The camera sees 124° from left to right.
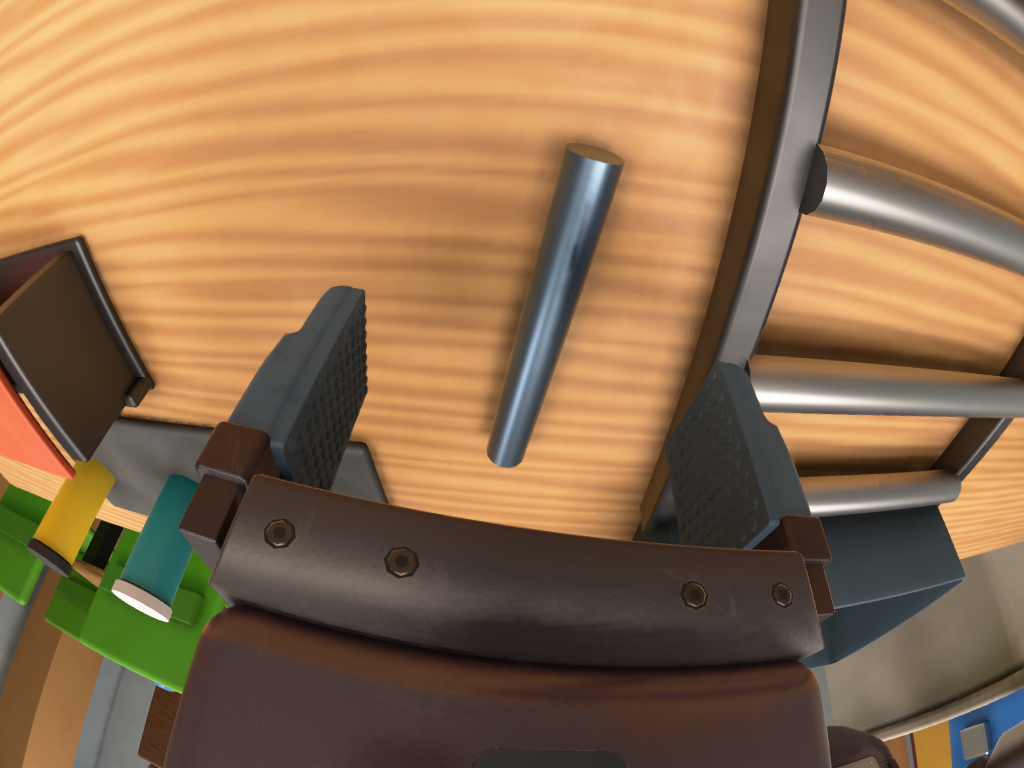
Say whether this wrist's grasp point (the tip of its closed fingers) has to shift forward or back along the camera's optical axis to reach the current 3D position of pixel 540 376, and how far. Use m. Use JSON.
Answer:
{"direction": "forward", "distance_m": 0.043}

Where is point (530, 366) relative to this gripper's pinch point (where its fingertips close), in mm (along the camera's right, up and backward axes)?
(0, 4, -40)

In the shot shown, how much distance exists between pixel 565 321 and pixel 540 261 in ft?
0.08

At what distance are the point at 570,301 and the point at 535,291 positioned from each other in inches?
0.47

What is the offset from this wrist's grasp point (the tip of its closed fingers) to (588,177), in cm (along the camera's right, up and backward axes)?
(1.5, 5.5, 1.0)

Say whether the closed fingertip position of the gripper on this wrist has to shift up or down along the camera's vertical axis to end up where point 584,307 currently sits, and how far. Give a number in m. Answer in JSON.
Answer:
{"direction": "up", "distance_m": 0.026}

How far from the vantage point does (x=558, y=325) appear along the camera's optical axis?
158 millimetres

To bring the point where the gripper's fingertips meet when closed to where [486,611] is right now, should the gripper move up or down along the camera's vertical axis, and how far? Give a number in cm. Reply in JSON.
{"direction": "down", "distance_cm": 3.2}

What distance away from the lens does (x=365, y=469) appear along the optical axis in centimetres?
24.0

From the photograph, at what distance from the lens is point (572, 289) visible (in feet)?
0.49

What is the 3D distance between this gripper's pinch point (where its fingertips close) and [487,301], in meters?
0.05

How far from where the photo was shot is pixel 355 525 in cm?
6.2

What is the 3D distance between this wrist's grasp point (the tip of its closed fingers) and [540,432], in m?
0.09

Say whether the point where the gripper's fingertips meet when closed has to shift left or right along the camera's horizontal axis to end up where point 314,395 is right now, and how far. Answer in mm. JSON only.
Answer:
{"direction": "left", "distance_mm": 46}

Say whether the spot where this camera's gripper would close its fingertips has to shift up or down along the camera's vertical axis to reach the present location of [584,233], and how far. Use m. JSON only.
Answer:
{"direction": "up", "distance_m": 0.042}

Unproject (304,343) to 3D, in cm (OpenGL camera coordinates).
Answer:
(-4.5, 0.9, -9.5)

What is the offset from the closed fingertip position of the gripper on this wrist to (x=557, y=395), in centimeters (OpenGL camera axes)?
(1.4, -0.7, -7.3)

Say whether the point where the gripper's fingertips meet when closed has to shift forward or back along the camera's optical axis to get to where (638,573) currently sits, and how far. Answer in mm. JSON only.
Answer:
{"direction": "back", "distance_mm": 67}

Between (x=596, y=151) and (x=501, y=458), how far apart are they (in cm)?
13.4

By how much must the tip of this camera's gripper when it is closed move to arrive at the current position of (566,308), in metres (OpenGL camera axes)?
(0.012, 0.023, -0.022)
